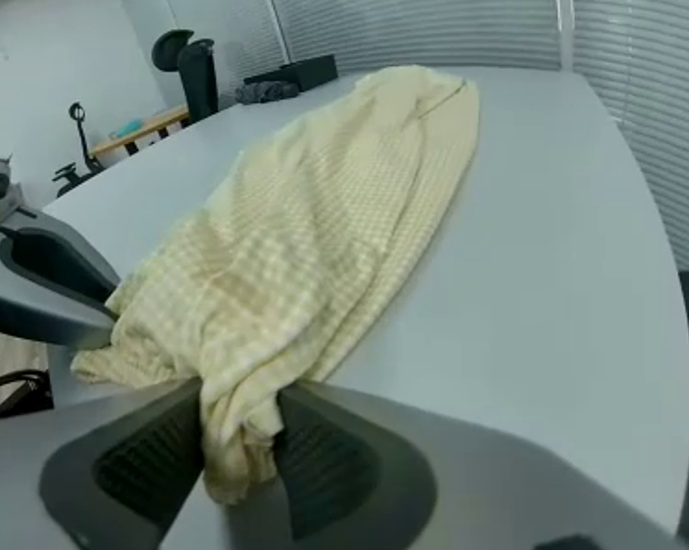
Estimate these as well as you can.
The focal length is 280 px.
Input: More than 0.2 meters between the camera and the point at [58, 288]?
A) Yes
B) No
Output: B)
